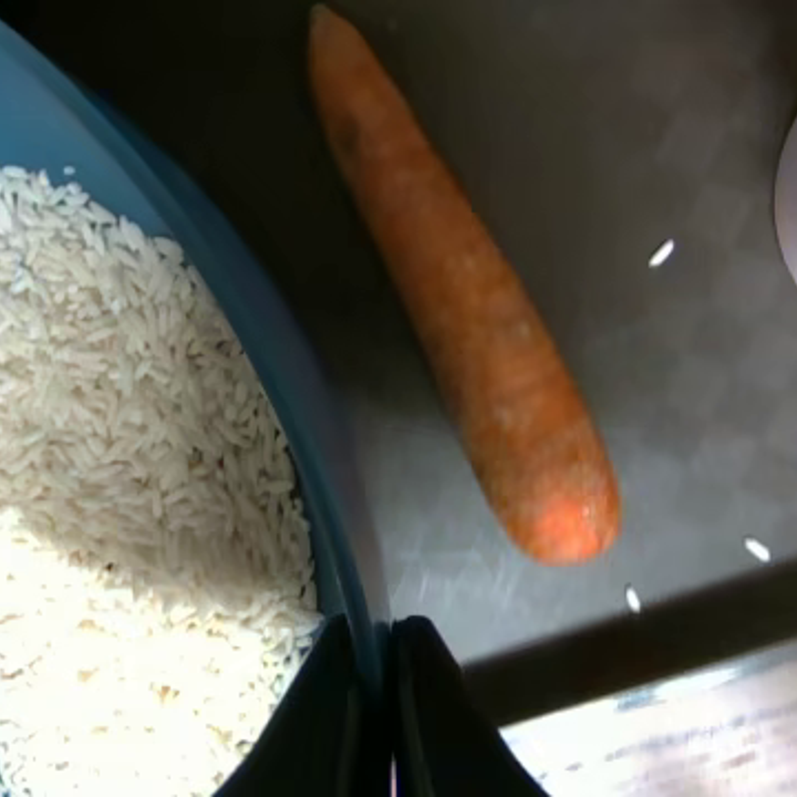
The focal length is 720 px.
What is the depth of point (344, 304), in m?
0.181
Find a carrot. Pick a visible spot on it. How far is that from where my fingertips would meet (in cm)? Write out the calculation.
Where the fingertips would meet: at (363, 655), depth: about 9.5 cm
Carrot: at (514, 406), depth: about 15.6 cm
Forward = object depth - fingertip depth = 15.6 - 9.5 = 6.1 cm
Right of the fingertips: about 3.2 cm
Down from the fingertips: about -3.3 cm
Straight-line distance = sqrt(forward^2 + right^2 + down^2) = sqrt(6.1^2 + 3.2^2 + (-3.3)^2) = 7.6 cm
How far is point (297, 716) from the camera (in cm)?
6.5
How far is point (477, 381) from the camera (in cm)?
15.8
